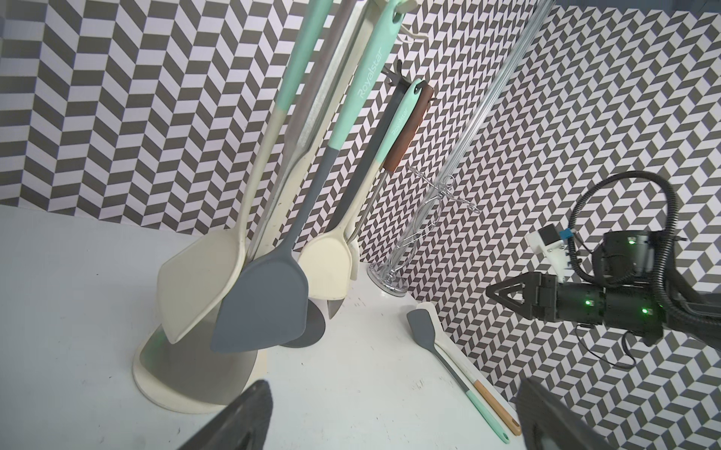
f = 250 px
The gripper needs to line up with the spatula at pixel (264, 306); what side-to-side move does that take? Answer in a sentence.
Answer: The lateral offset of the spatula at pixel (264, 306) from the gripper fingertips is 123 millimeters left.
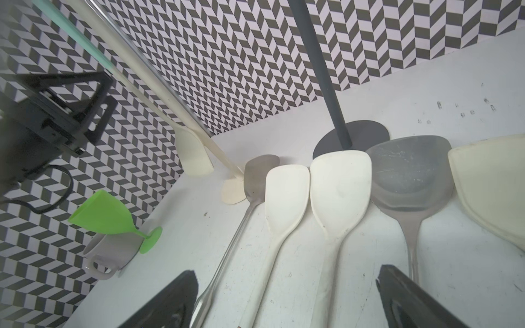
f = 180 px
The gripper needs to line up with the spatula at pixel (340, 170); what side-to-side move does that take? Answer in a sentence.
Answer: The lateral offset of the spatula at pixel (340, 170) from the gripper fingertips is 92 millimeters right.
